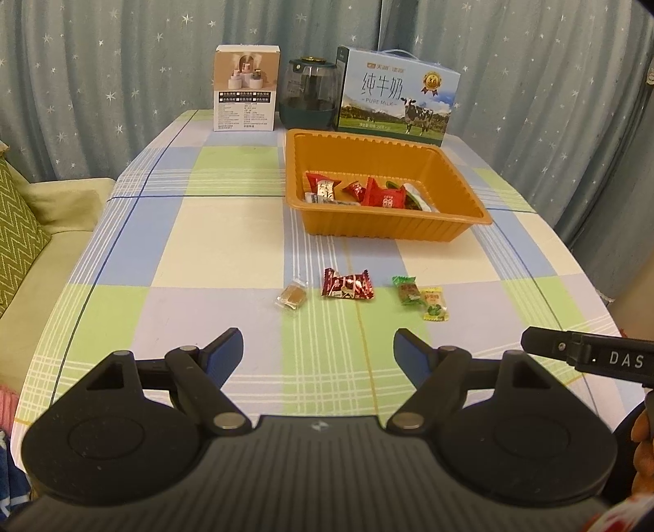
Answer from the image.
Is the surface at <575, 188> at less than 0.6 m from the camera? nope
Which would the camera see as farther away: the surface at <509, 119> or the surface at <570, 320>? the surface at <509, 119>
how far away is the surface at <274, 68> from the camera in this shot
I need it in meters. 0.530 m
